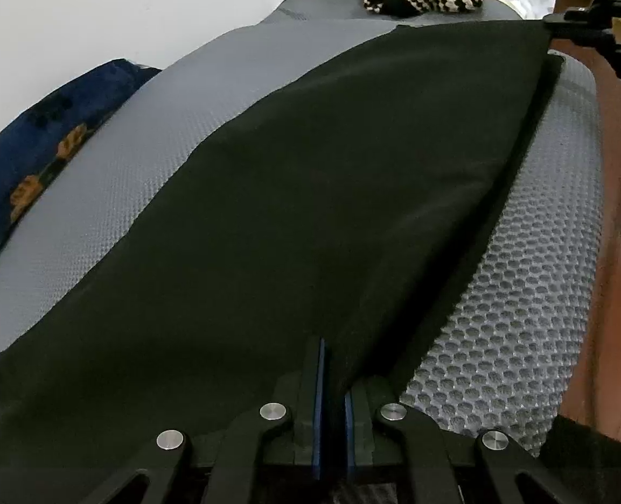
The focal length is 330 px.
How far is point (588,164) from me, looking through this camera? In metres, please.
0.150 metres.
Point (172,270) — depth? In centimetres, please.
17.4 centimetres.
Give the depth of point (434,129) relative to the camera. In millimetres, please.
174 millimetres.
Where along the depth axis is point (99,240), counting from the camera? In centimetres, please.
23.7 centimetres.
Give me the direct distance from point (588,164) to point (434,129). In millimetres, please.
107 millimetres.
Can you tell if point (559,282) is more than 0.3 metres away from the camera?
No.
